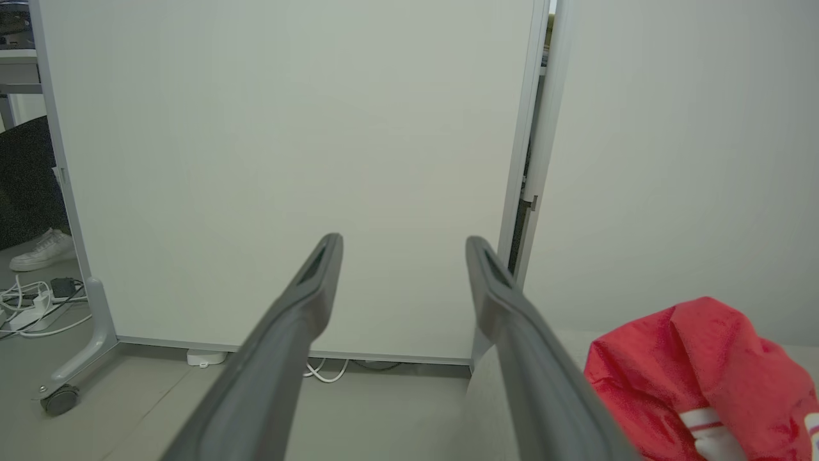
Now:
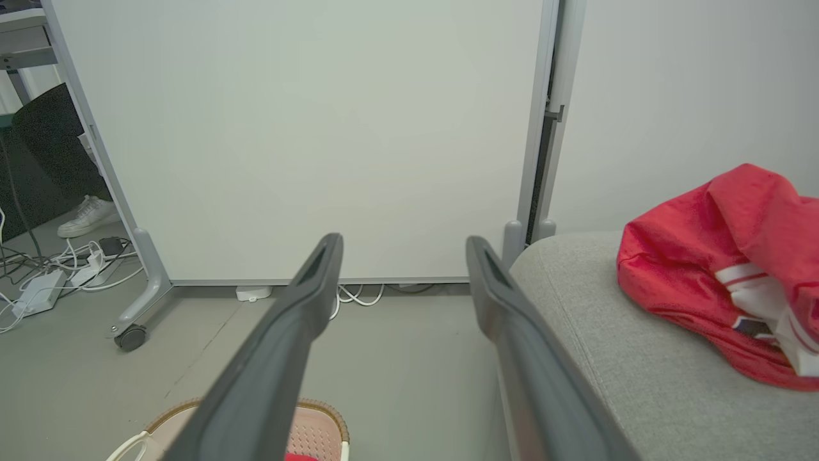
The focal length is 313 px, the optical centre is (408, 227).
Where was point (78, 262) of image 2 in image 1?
[22, 302]
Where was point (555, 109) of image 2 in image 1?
[529, 198]
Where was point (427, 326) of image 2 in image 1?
[390, 411]
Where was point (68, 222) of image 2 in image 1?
[23, 254]
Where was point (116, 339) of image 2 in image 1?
[43, 401]
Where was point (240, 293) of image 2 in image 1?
[191, 357]
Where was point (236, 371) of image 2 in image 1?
on the gripper
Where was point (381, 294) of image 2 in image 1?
[344, 370]
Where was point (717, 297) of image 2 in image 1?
[681, 442]
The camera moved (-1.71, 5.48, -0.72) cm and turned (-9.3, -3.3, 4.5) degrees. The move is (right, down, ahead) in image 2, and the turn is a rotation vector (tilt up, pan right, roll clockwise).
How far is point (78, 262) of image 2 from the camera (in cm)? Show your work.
Same point in image 1: (22, 302)
Lens distortion: too large to triangulate
Depth ≈ 104.9 cm
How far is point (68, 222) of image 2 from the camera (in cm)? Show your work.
Same point in image 1: (23, 254)
Lens distortion: too large to triangulate
Depth ≈ 130.3 cm
